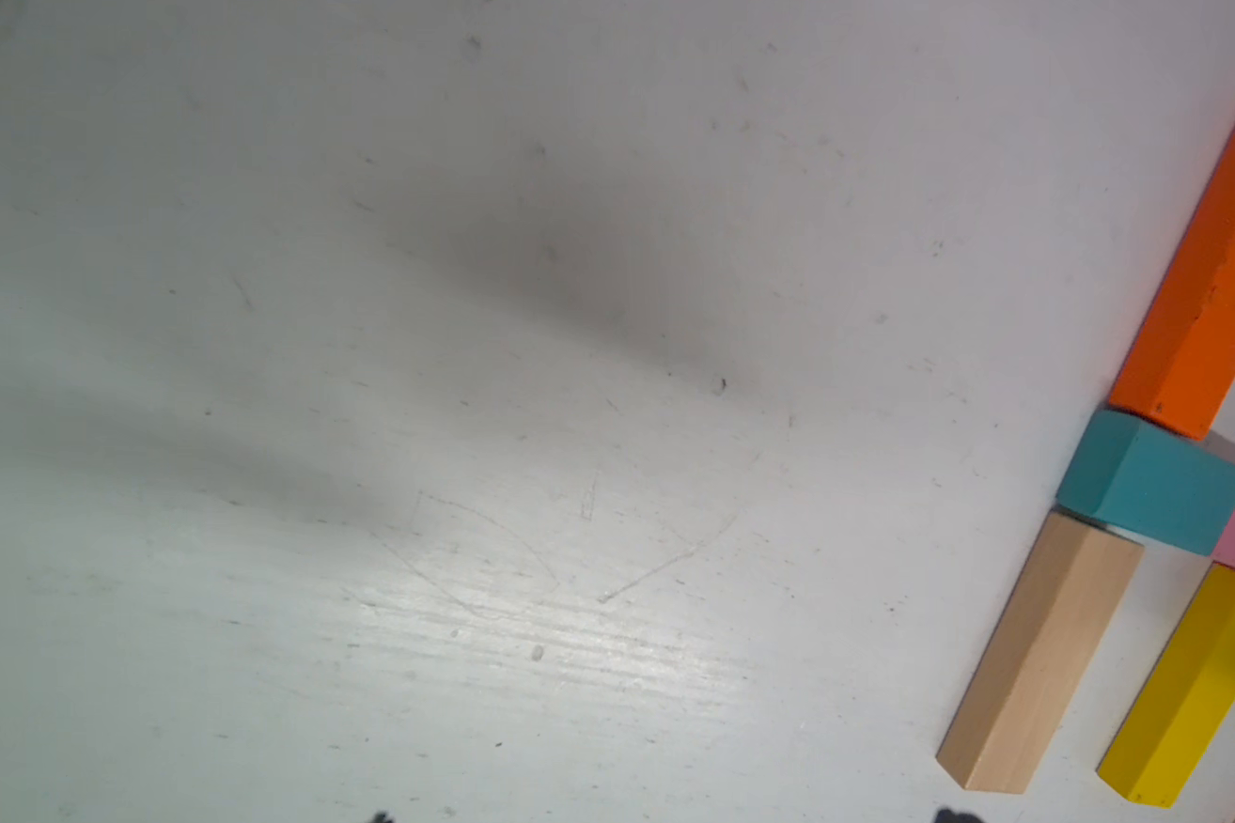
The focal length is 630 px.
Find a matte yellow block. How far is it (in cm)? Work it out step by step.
Position in the image: (1229, 622)
Endpoints: (1155, 667), (1227, 709)
Span in the image = sqrt((1227 - 1155)^2 + (709 - 667)^2) = 83 px
Actual span: about 3.3 cm
Distance from the camera = focal length * actual span / span in the image = 630 * 3.3 / 83 = 25.0 cm
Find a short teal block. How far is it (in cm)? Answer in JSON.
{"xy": [1142, 481], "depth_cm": 18.8}
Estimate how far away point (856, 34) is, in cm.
13.6
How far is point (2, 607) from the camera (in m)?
0.119
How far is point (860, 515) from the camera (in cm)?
17.6
